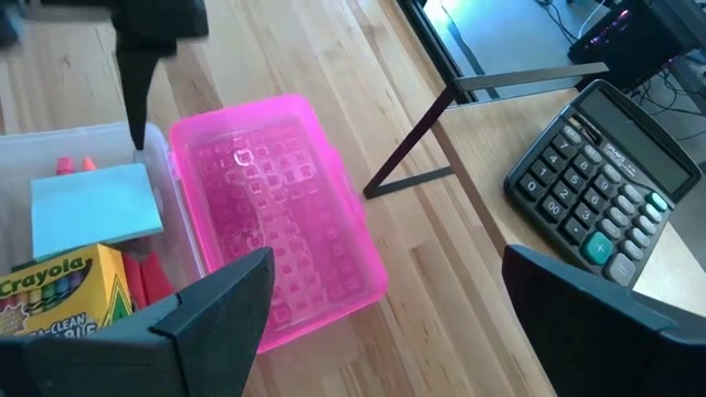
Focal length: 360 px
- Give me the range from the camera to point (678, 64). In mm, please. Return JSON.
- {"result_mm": 2393}
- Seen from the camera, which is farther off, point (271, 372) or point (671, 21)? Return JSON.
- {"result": "point (671, 21)"}
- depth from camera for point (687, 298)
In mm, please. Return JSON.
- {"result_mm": 286}
